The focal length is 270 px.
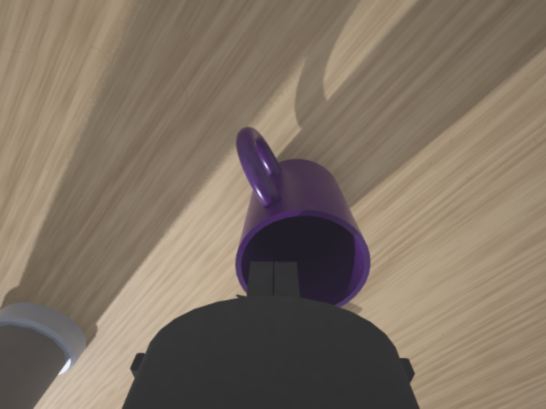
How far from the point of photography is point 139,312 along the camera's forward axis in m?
0.265

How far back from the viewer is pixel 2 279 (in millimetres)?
252

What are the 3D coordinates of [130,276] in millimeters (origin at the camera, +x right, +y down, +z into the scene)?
(-130, 66, 245)

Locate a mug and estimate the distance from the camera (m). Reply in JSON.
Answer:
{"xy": [299, 237], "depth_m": 0.215}

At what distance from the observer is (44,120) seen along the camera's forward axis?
0.184 m

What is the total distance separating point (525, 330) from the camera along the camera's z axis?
10.17 inches

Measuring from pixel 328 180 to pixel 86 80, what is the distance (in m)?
0.167

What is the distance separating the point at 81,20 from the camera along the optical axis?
0.157 metres

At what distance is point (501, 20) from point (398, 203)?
119mm

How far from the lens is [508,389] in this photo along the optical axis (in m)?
0.301

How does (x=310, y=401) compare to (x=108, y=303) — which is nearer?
(x=310, y=401)

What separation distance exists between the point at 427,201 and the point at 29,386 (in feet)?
1.188

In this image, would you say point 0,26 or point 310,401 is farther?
point 0,26

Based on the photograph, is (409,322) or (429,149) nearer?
(429,149)

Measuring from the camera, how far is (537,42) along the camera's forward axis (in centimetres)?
15.5

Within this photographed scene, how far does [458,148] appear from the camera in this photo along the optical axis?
183mm

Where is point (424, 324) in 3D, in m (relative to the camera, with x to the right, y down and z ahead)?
(0.146, 0.116, 0.259)

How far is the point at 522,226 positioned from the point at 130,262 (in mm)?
322
